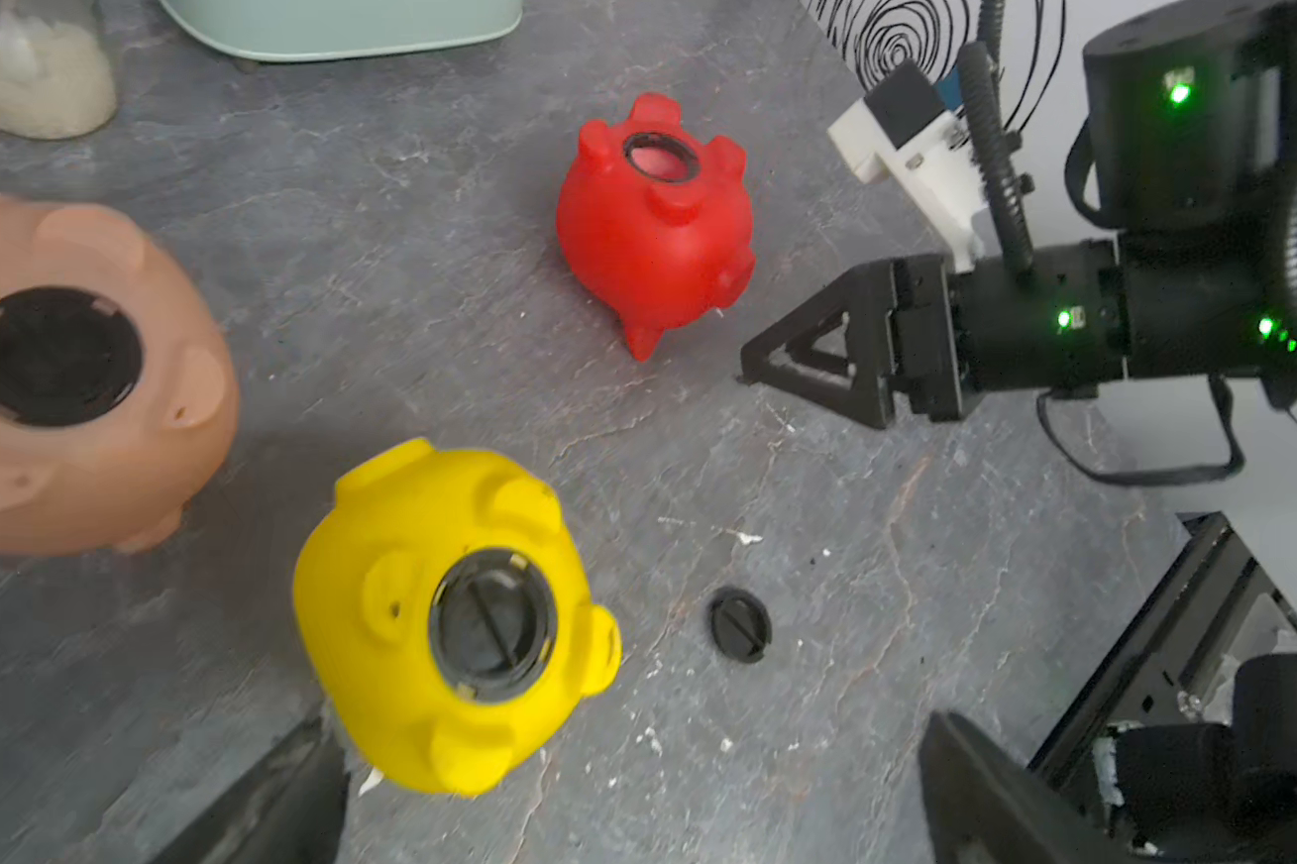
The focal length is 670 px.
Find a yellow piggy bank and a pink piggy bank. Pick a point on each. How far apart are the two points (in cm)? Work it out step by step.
Yellow piggy bank: pixel (445, 619), depth ≈ 21.8 cm
Pink piggy bank: pixel (25, 371), depth ≈ 20.4 cm
Gap in the image plane ≈ 14.6 cm
Depth gap = 21.8 - 20.4 = 1.4 cm
Straight-line distance = √(gap in the image plane² + depth gap²) = √(14.6² + 1.4²) = 14.7 cm
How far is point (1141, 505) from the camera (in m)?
0.558
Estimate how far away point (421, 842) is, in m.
0.266
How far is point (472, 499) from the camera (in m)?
0.234
